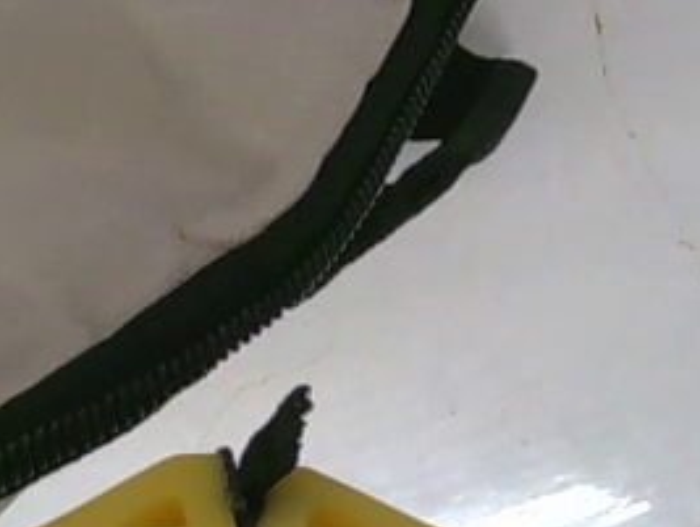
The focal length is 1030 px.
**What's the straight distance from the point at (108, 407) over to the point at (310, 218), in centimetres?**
I get 5 cm.

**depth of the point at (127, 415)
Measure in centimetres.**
Roughly 18 cm.

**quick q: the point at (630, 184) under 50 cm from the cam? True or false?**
true

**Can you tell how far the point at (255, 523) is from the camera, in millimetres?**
It's 82 mm away.

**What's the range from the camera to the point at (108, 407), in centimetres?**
Maybe 18 cm.

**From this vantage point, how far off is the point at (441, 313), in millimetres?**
Estimated at 211 mm.

